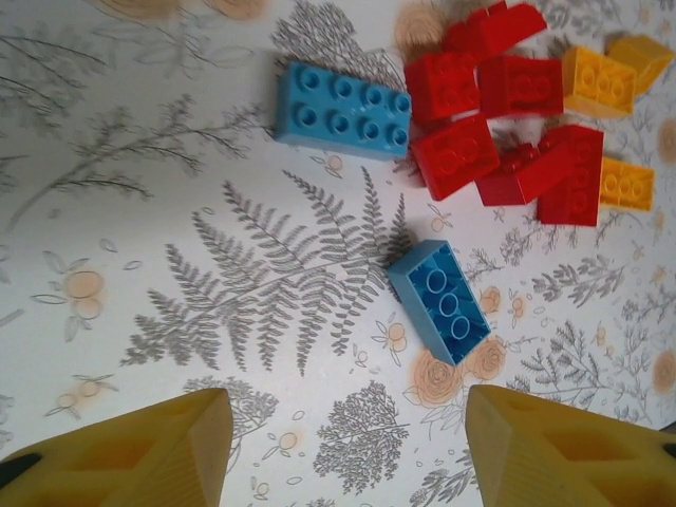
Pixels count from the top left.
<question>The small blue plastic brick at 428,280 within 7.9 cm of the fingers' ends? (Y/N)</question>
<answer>N</answer>
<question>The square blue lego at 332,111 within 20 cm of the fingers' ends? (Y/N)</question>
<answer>Y</answer>
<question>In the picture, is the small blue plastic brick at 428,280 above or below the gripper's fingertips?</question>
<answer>above</answer>
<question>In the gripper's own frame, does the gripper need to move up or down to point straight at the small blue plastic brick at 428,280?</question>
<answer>down</answer>
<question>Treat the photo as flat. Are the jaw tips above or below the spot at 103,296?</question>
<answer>below</answer>
